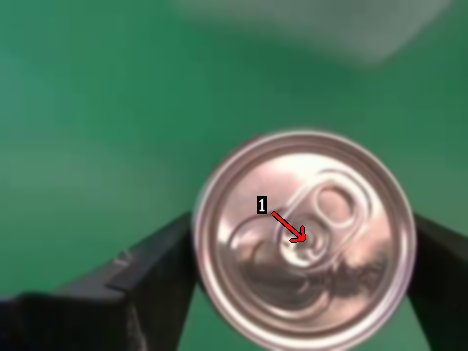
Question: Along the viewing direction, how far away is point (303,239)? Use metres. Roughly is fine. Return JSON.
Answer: {"estimate_m": 0.07}

